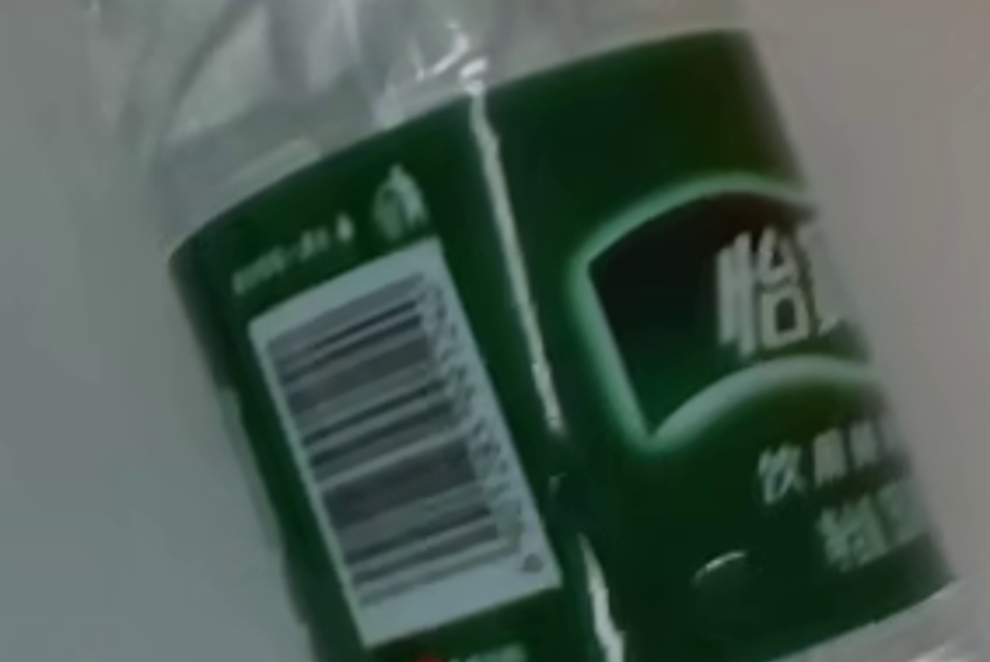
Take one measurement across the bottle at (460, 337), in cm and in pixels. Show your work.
Physical size ≈ 5.5 cm
Endpoints: (232, 425), (810, 203)
Size in pixels = √((810 − 232)² + (425 − 203)²) = 619 px
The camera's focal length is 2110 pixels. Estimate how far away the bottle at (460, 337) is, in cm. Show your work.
Distance from the camera = focal length × physical size ÷ size in pixels = 2110 × 5.5 ÷ 619 = 18.7 cm
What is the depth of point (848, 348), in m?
0.187
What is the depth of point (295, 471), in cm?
19.1
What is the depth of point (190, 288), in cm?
20.0
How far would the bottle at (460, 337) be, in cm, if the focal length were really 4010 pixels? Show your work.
Distance from the camera = focal length × physical size ÷ size in pixels = 4010 × 5.5 ÷ 619 = 35.6 cm
